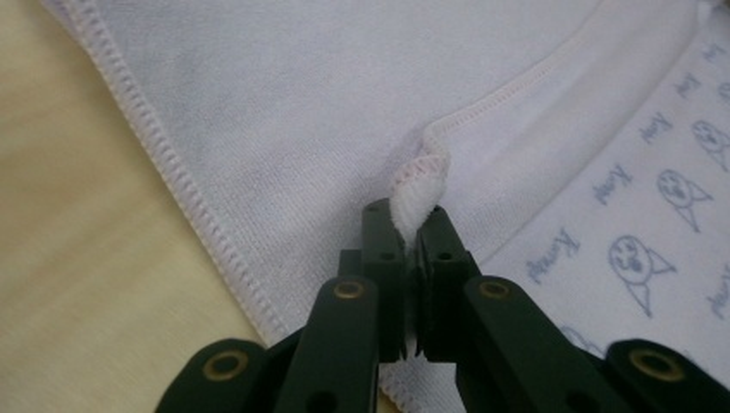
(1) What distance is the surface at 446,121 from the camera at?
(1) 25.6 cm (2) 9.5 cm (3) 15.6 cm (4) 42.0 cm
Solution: (3)
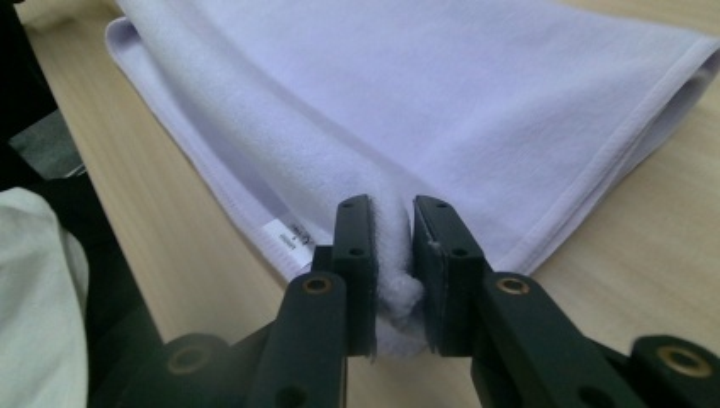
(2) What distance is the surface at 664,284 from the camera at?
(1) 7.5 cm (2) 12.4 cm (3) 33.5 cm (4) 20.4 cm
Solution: (2)
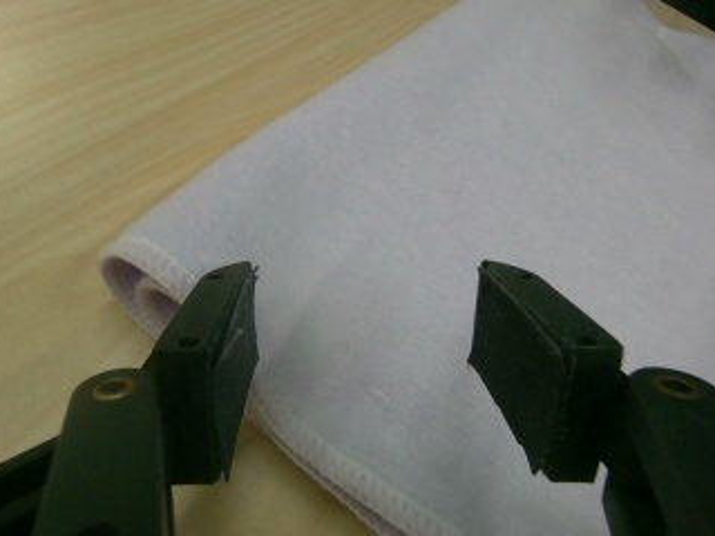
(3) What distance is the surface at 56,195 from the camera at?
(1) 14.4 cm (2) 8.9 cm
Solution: (1)
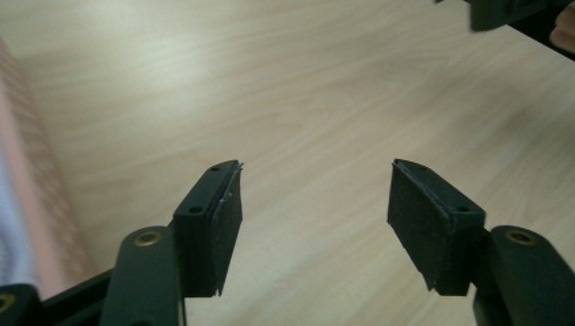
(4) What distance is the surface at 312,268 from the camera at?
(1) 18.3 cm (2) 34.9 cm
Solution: (1)
